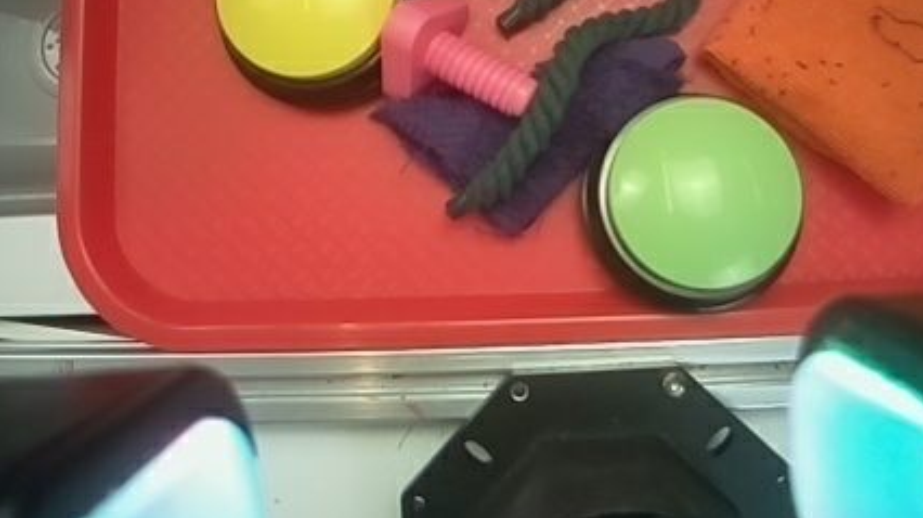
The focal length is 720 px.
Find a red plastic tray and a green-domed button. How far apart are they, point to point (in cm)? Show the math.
Red plastic tray: pixel (135, 215), depth ≈ 30.6 cm
Green-domed button: pixel (703, 196), depth ≈ 26.5 cm
Difference in the image plane ≈ 23.7 cm
Depth difference = 30.6 - 26.5 = 4.1 cm
Distance = √(difference in the image plane² + depth difference²) = √(23.7² + 4.1²) = 24.1 cm
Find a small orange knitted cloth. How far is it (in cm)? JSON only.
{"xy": [865, 40], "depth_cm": 28.1}
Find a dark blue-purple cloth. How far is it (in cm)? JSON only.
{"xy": [458, 133], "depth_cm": 29.5}
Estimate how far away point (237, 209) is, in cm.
30.6
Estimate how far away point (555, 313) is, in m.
0.291
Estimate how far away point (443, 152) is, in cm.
29.7
